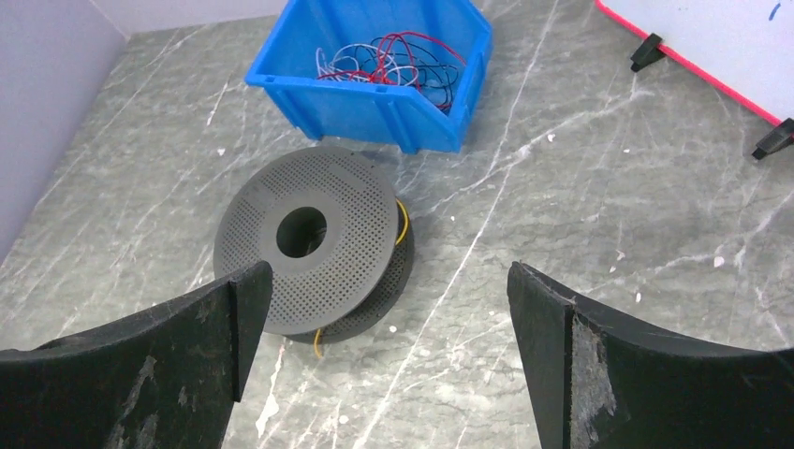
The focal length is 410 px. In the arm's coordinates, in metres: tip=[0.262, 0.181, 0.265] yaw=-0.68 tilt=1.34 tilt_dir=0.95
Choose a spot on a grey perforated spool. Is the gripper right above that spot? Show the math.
Grey perforated spool: pixel (310, 220)
Spot straight below the gripper: (473, 363)
Gap right in the picture ≈ -0.158 m
Gap up in the picture ≈ 0.146 m
Picture right, in the arm's axes = (cos(yaw), sin(yaw)) = (cos(-0.68), sin(-0.68)) = (0.778, -0.629)
Picture up, in the arm's axes = (-sin(yaw), cos(yaw)) = (0.629, 0.778)
Move = gap right · picture right + gap up · picture up = -0.158 · (0.778, -0.629) + 0.146 · (0.629, 0.778) = (-0.031, 0.213) m
New position = tip + move = (0.262, 0.181) + (-0.031, 0.213) = (0.231, 0.394) m
Distance to move = √((-0.031)² + 0.213²) = 0.215 m
Lined up (within 0.02 m)? 0.215 ≥ 0.02, so no
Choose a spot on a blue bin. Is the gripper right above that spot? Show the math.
Blue bin: pixel (362, 111)
Spot straight below the gripper: (473, 363)
Gap right in the picture ≈ -0.091 m
Gap up in the picture ≈ 0.252 m
Picture right, in the arm's axes = (cos(yaw), sin(yaw)) = (cos(-0.68), sin(-0.68)) = (0.778, -0.629)
Picture up, in the arm's axes = (-sin(yaw), cos(yaw)) = (0.629, 0.778)
Move = gap right · picture right + gap up · picture up = -0.091 · (0.778, -0.629) + 0.252 · (0.629, 0.778) = (0.088, 0.253) m
New position = tip + move = (0.262, 0.181) + (0.088, 0.253) = (0.350, 0.434) m
Distance to move = √(0.088² + 0.253²) = 0.268 m
Lined up (within 0.02 m)? 0.268 ≥ 0.02, so no
